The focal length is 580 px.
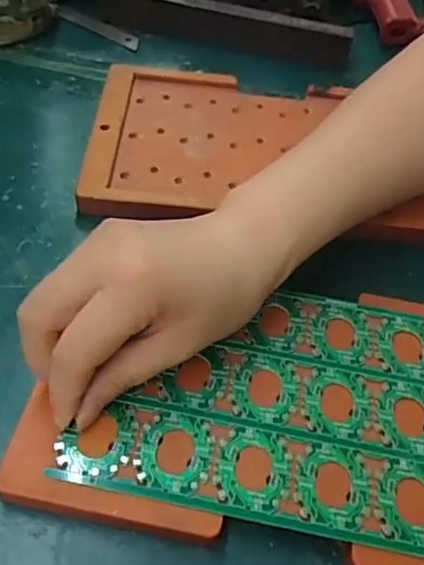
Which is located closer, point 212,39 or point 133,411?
point 133,411

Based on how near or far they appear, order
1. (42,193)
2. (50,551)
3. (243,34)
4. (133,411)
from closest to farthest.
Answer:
(50,551)
(133,411)
(42,193)
(243,34)

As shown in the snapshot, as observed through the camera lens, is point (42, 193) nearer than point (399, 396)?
No

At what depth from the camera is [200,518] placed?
0.766 ft

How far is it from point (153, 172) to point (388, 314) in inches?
6.52

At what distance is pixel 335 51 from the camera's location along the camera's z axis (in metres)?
0.47

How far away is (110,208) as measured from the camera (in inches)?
13.63

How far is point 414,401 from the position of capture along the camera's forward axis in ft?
0.90

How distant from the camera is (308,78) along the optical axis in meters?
0.48

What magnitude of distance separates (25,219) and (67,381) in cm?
14.9

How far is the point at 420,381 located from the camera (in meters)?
0.28

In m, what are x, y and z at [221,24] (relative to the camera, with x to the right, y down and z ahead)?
(0.008, -0.206, 0.463)

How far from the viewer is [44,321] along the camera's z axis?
0.23 m

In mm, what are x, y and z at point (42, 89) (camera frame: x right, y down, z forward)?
(-124, -141, 423)

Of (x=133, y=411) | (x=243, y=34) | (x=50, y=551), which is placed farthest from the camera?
(x=243, y=34)

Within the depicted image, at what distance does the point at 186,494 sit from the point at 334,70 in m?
0.37

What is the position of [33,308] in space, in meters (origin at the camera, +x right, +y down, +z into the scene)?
(-0.071, 0.010, 0.232)

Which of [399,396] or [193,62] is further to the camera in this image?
[193,62]

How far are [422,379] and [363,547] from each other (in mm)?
88

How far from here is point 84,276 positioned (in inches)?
9.02

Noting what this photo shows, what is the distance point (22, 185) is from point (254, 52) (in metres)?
0.23

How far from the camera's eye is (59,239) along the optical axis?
343 mm

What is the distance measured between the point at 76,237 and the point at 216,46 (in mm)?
224
